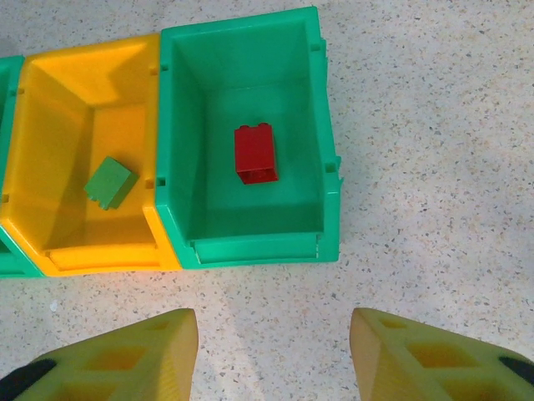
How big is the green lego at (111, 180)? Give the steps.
True size ≈ 4.0 cm
Opposite edges: (97, 201), (123, 165)
Size in pixels = √((123 - 97)² + (201 - 165)²) = 44 px
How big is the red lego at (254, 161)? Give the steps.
True size ≈ 4.7 cm
Opposite edges: (251, 127), (257, 182)
Size in pixels = √((257 - 251)² + (182 - 127)²) = 55 px
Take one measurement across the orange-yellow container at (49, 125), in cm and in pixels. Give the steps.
True size ≈ 18.3 cm
Opposite edges: (72, 48), (92, 272)
Size in pixels = √((92 - 72)² + (272 - 48)²) = 225 px
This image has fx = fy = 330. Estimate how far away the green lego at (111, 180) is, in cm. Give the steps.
Distance from the camera = focal length × true size / size in pixels = 330 × 4.0 / 44 = 30.0 cm
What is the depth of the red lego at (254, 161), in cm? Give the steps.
Distance from the camera = focal length × true size / size in pixels = 330 × 4.7 / 55 = 28.2 cm
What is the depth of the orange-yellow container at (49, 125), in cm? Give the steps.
Distance from the camera = focal length × true size / size in pixels = 330 × 18.3 / 225 = 26.8 cm
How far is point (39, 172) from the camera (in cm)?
26.2
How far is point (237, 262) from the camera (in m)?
0.25
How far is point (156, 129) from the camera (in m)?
0.23
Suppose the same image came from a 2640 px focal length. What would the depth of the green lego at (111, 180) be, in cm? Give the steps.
Distance from the camera = focal length × true size / size in pixels = 2640 × 4.0 / 44 = 240.0 cm
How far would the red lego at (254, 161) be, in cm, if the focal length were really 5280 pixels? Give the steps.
Distance from the camera = focal length × true size / size in pixels = 5280 × 4.7 / 55 = 451.2 cm
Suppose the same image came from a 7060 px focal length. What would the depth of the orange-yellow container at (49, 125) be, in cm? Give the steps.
Distance from the camera = focal length × true size / size in pixels = 7060 × 18.3 / 225 = 574.2 cm
